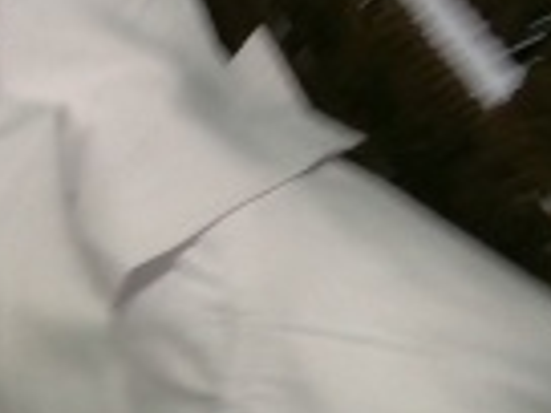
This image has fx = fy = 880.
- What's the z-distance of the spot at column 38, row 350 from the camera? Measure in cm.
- About 18.7 cm
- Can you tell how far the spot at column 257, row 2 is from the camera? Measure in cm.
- About 27.3 cm
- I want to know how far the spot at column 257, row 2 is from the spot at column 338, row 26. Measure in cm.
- About 4.2 cm
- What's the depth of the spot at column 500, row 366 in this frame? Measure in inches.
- About 7.4 in
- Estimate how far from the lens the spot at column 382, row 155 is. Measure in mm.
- About 247 mm
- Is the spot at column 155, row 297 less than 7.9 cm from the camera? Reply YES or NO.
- NO
